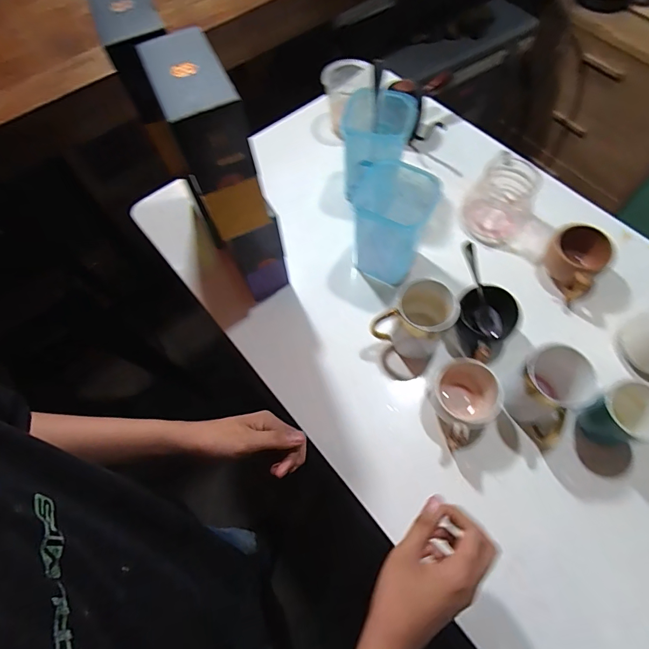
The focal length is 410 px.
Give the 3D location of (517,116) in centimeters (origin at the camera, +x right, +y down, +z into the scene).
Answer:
(61.5, -66.4, 127.8)

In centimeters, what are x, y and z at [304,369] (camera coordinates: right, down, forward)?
(-2.8, 6.2, 57.4)

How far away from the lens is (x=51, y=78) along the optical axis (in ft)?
1.964

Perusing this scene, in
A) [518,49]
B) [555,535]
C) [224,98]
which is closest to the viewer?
[224,98]

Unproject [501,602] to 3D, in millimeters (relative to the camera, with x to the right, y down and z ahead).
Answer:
(188, 294, 448)

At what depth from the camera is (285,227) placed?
0.705 metres

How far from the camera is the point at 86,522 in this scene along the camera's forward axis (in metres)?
0.312

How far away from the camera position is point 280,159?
767mm

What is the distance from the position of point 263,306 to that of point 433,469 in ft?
1.047

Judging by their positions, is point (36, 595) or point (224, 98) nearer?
point (36, 595)

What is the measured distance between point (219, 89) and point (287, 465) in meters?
0.368

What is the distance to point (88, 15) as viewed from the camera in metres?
0.644

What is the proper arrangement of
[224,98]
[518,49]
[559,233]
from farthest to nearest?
1. [518,49]
2. [559,233]
3. [224,98]

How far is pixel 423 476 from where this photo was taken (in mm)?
501

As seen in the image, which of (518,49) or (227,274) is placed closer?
(227,274)

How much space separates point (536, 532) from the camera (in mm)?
478

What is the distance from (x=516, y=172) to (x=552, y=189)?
9.1cm

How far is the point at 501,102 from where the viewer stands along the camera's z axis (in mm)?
1195

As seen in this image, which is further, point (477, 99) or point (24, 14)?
point (477, 99)

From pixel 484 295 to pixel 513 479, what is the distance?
0.234 meters

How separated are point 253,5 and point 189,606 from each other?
2.706ft

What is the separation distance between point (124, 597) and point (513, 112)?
4.869 feet

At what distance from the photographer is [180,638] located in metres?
0.345
